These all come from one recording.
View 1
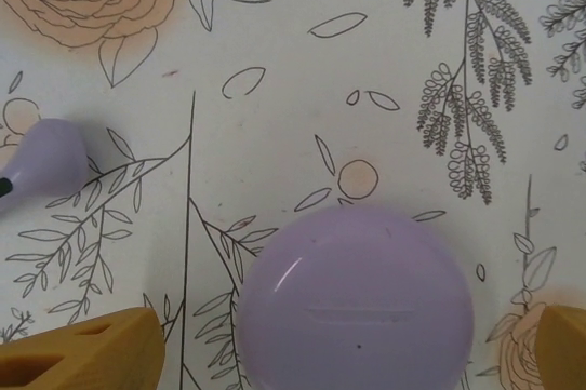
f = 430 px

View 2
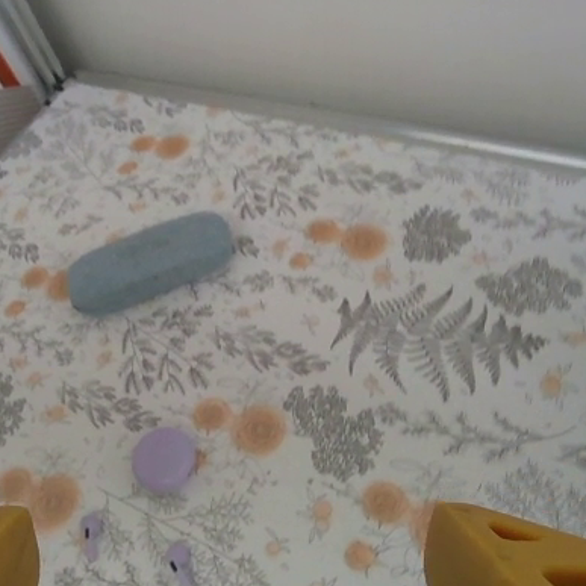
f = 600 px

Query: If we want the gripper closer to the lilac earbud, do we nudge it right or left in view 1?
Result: left
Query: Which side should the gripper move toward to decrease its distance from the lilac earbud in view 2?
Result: left
